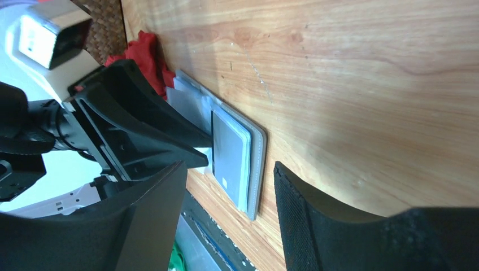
Operator: What's the distance from the claw tips to the red cloth at pixel x=140, y=52 in cm? No need to be exact.
Robot: around 23 centimeters
